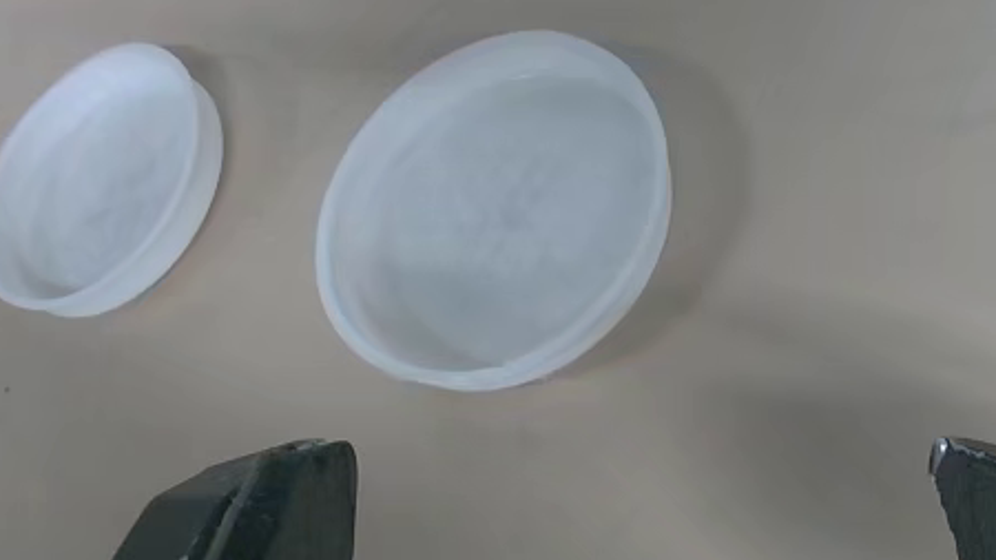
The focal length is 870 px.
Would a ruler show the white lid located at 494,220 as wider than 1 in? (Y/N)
Y

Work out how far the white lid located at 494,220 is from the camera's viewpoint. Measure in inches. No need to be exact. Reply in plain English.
6 in from the camera.

